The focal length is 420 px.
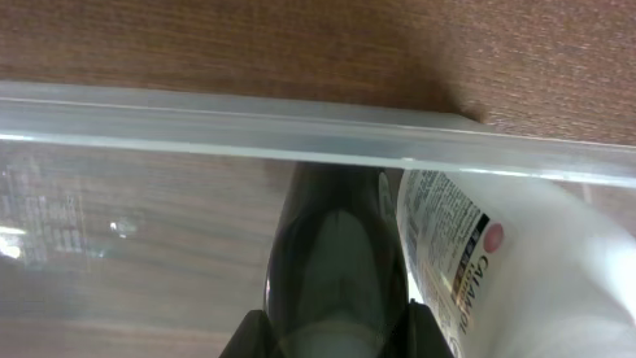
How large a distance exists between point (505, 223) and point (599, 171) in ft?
0.079

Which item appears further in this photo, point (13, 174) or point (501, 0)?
point (13, 174)

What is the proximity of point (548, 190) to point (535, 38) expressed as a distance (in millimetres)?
97

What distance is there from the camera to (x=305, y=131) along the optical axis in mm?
75

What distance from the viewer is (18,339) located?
205 mm

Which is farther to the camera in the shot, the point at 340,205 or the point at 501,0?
the point at 501,0

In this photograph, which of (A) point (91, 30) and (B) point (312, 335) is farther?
(A) point (91, 30)

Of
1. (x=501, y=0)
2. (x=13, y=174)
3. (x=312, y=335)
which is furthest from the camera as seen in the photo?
(x=13, y=174)

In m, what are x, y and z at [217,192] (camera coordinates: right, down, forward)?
(-0.043, 0.006, 0.180)

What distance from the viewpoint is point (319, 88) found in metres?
0.166

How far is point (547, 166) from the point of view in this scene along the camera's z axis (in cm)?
6.9

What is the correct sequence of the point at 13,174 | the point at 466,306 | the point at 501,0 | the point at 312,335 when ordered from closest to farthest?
the point at 312,335
the point at 466,306
the point at 501,0
the point at 13,174

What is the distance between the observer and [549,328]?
77 millimetres

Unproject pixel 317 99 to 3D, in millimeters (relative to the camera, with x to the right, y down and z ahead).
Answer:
(0, -32, 167)

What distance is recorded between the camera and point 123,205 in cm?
18.2

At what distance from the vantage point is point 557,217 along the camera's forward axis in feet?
0.266

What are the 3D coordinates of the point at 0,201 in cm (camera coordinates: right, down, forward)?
(-14.0, 1.0, 18.2)

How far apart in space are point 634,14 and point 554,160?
0.130 meters

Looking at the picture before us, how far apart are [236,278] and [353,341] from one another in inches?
4.99

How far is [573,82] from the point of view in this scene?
6.48 inches

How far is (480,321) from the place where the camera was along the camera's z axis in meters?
0.092

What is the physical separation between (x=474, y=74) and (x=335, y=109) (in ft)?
0.181

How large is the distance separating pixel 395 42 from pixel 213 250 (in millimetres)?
117
